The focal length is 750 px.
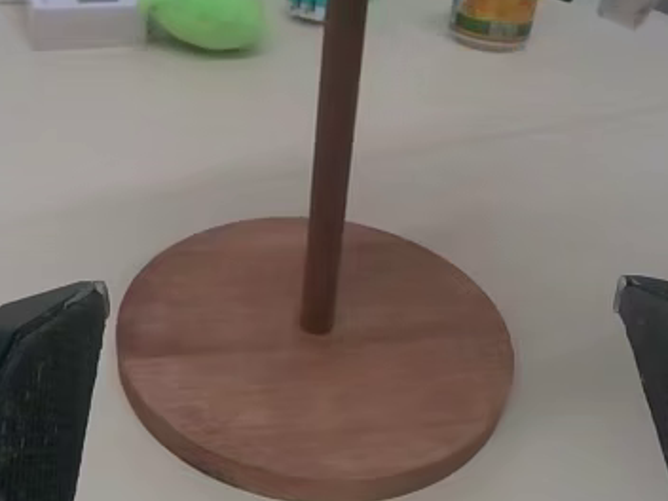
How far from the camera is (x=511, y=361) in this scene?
255 mm

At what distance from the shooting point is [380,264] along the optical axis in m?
0.29

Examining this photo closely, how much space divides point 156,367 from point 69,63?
1.018 feet

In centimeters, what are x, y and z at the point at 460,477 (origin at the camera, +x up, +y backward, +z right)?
(-6.8, -22.6, 3.7)

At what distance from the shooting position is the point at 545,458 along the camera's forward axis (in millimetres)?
236

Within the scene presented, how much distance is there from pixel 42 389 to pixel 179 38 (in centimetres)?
48.4

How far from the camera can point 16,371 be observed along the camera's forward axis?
0.07 metres

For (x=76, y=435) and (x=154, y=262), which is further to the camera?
(x=154, y=262)

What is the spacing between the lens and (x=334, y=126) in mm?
211

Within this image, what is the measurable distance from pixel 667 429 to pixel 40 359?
0.242 ft

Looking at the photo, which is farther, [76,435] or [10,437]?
[76,435]

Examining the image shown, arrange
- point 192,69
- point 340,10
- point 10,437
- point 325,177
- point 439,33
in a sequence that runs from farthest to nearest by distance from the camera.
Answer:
point 439,33, point 192,69, point 325,177, point 340,10, point 10,437

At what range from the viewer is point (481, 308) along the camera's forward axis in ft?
0.90

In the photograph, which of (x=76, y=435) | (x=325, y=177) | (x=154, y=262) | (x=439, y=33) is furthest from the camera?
(x=439, y=33)

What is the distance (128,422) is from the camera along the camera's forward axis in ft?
0.74

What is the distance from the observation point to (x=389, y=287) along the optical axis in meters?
0.28

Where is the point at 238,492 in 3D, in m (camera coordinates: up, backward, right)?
(-0.068, -0.211, -0.027)

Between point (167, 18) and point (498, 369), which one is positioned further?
point (167, 18)

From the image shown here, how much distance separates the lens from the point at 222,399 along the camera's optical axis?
22.3cm

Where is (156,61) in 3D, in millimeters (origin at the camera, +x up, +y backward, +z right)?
(125, -488, -117)

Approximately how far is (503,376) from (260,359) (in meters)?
0.08

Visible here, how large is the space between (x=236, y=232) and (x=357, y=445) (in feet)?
0.37

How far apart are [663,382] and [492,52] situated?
1.641ft
